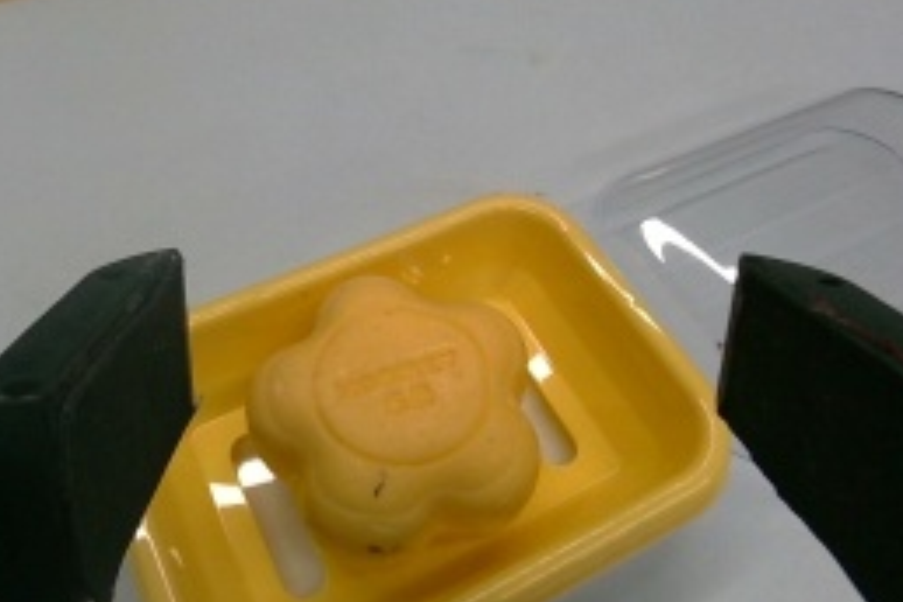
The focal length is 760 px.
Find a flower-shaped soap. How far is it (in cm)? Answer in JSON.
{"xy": [390, 425], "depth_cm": 15.5}
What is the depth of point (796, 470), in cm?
8.1
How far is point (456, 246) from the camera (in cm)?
20.4
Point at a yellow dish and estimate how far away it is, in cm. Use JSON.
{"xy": [264, 600], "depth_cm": 17.2}
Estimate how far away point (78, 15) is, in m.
0.31
